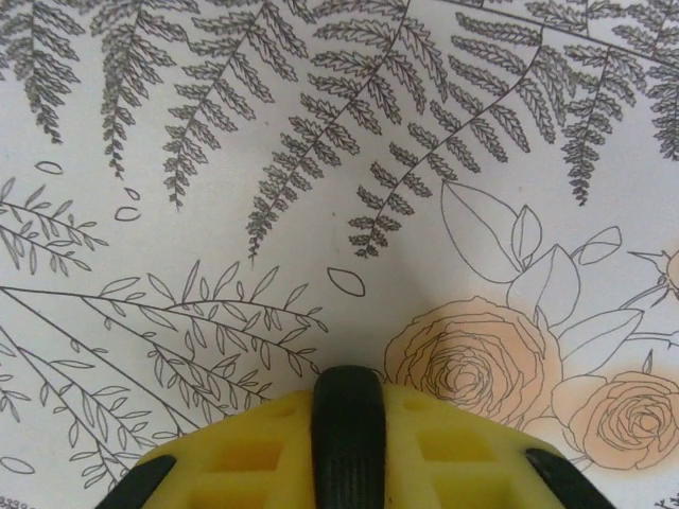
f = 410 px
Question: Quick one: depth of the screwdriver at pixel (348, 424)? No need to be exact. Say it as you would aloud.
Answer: seven centimetres

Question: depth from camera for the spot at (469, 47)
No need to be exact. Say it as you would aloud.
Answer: eight centimetres

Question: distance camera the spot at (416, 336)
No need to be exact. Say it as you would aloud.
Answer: nine centimetres

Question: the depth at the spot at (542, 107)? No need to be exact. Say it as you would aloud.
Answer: eight centimetres

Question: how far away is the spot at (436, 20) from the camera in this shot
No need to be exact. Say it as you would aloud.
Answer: seven centimetres

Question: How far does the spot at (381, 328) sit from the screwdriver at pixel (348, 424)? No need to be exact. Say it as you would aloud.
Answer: two centimetres

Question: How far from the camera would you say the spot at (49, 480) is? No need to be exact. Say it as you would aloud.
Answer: ten centimetres

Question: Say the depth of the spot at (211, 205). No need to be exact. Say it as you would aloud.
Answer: eight centimetres

